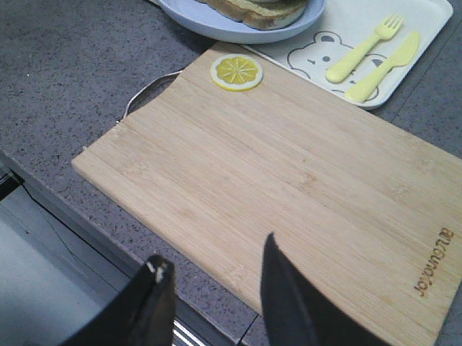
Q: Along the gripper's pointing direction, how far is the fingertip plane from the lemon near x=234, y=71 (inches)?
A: 13.7 inches
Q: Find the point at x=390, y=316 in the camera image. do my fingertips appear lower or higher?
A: Higher
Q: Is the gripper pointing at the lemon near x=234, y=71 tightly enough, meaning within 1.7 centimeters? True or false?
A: False
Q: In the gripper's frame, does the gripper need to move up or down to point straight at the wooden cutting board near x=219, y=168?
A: Down
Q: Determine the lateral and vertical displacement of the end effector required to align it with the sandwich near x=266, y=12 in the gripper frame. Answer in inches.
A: 2.5 inches right / 3.5 inches up
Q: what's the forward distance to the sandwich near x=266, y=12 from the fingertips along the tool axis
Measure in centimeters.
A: 40.3 centimeters
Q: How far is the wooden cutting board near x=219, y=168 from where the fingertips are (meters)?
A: 0.250 meters
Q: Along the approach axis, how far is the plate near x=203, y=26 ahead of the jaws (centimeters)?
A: 36.4 centimeters
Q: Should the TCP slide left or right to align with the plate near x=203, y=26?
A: Left
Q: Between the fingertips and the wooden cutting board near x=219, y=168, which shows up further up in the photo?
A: The wooden cutting board near x=219, y=168
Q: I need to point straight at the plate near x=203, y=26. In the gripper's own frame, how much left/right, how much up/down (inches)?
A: 0.4 inches left / 2.9 inches up
